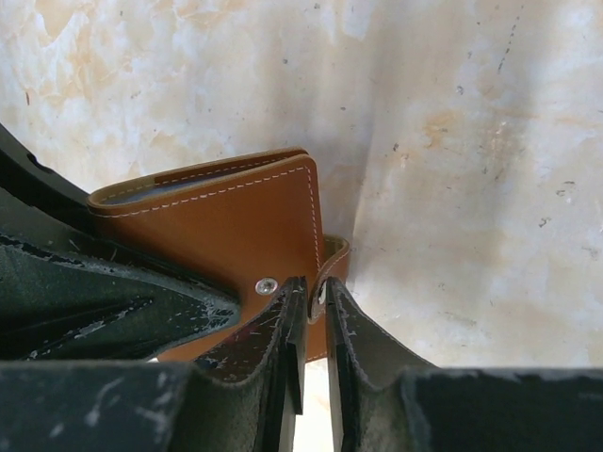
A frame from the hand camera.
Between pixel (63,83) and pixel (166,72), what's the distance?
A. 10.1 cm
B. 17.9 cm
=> A
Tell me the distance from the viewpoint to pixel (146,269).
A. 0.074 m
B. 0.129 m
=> B
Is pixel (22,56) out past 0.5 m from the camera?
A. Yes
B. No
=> B
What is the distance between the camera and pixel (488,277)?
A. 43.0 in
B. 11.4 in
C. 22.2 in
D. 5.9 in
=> D
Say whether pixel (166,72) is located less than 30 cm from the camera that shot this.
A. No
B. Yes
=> B
